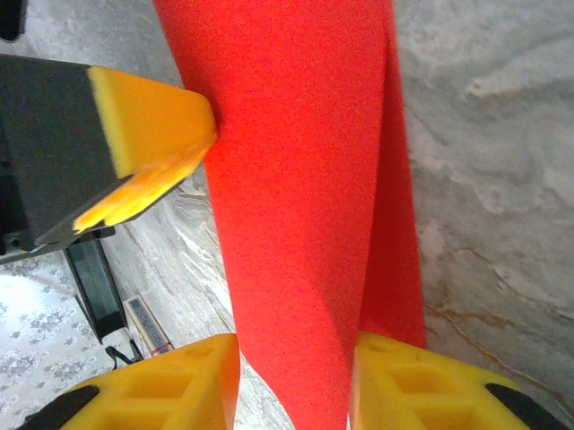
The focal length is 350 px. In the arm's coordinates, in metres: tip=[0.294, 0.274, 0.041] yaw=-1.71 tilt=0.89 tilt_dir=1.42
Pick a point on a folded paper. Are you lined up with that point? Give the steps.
Folded paper: pixel (296, 162)
Going straight down, the gripper lands at: (351, 309)
Gap right in the image ≈ -0.024 m
Gap up in the image ≈ 0.041 m
Image right, in the arm's axes = (cos(yaw), sin(yaw)) = (cos(-1.71), sin(-1.71)) = (-0.139, -0.990)
Image up, in the arm's axes = (-sin(yaw), cos(yaw)) = (0.990, -0.139)
Move = gap right * image right + gap up * image up = -0.024 * (-0.139, -0.990) + 0.041 * (0.990, -0.139) = (0.044, 0.018) m
Goal = tip + move = (0.294, 0.274) + (0.044, 0.018) = (0.338, 0.292) m
Length of the move = sqrt(0.044^2 + 0.018^2) = 0.048 m
Lined up (within 0.02 m)? 0.048 >= 0.02, so no
